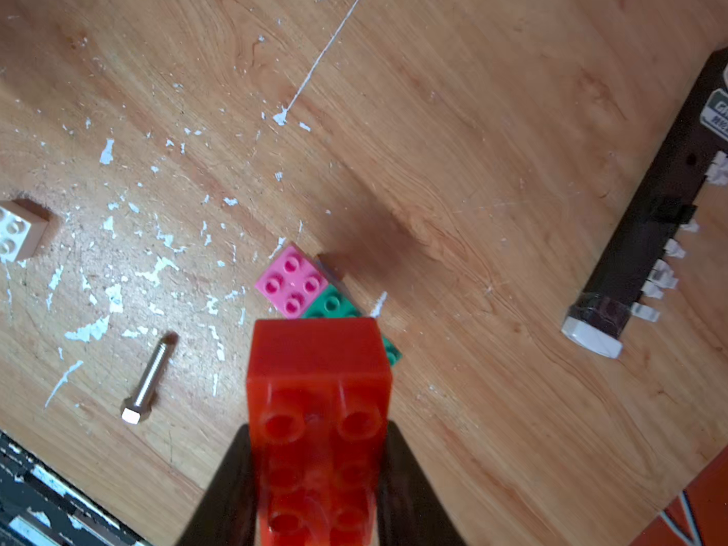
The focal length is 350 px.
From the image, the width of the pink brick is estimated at 3.2 cm.
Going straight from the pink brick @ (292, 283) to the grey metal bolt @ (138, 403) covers 18.9 cm.
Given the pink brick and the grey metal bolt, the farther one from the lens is the grey metal bolt.
